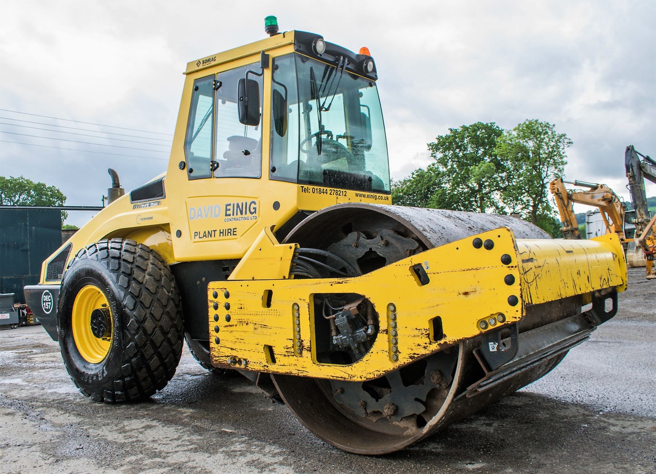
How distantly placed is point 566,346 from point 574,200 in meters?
17.4

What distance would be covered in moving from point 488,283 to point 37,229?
13930 mm

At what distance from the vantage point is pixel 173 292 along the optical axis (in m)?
4.44

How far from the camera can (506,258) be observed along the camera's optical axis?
97.3 inches

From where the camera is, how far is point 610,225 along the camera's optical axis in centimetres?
2022

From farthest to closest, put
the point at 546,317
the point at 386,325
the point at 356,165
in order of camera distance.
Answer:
1. the point at 356,165
2. the point at 546,317
3. the point at 386,325

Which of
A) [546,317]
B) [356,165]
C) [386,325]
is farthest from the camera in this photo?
[356,165]

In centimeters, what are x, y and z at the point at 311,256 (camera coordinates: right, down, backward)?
(-11, 13, -353)

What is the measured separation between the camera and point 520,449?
3.19 meters

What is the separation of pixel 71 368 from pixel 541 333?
12.5 feet

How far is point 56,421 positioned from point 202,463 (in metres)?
1.60

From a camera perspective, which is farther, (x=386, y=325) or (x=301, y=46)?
(x=301, y=46)

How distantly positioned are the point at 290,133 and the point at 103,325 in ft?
7.46

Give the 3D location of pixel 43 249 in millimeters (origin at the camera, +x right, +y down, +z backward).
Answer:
(-7223, 308, -14117)

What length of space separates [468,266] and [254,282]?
137 centimetres

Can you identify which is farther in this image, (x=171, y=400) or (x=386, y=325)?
(x=171, y=400)

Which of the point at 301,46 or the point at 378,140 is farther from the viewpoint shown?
the point at 378,140

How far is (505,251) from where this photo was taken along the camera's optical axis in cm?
248

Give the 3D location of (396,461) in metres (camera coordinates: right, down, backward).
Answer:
(0.37, 1.23, -3.03)

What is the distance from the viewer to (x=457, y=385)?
2666 millimetres

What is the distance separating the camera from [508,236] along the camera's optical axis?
8.12 ft

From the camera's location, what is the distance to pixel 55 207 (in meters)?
13.4

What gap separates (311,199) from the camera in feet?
12.5
